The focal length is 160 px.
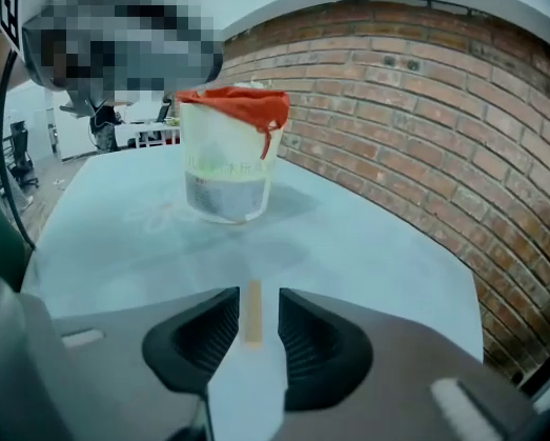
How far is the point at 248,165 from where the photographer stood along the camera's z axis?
221mm

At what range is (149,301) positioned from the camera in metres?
0.136

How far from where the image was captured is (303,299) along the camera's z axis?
9.1 cm

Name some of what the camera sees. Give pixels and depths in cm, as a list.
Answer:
- container [230,159]: 20.5 cm
- thin tan block [253,313]: 16.0 cm

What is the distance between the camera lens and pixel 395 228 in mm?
378

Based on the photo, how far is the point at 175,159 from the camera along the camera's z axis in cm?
47.6

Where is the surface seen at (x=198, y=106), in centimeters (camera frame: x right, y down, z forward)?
(-9.5, -14.4, 16.0)

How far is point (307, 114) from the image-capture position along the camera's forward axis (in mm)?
553

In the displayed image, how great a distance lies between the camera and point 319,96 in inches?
19.40

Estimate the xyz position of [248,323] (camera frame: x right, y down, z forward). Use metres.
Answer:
(-0.026, 0.108, 0.150)

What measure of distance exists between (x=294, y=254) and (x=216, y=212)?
5.73 inches

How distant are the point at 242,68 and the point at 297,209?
954 mm

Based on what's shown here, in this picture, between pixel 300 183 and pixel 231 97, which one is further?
pixel 300 183

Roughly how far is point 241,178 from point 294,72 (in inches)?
25.12

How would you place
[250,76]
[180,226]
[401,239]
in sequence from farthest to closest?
[250,76], [401,239], [180,226]

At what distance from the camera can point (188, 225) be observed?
0.804 feet

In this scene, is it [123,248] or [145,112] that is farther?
[145,112]

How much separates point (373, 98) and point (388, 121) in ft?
0.287
